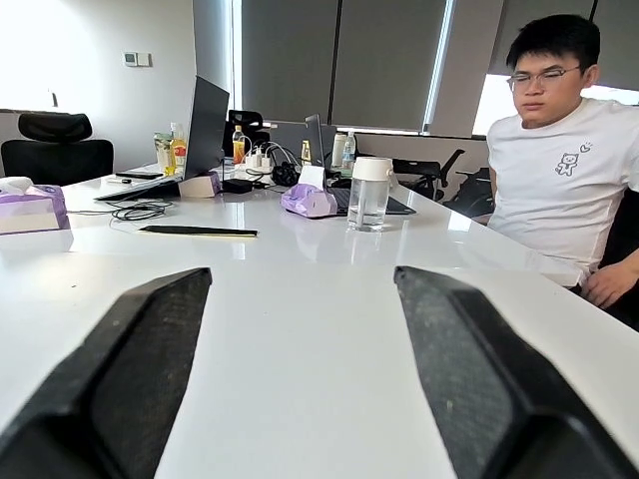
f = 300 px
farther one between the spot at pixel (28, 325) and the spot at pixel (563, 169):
the spot at pixel (563, 169)
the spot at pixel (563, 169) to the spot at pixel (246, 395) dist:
37.1 in
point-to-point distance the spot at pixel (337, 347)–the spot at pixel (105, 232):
19.6 in
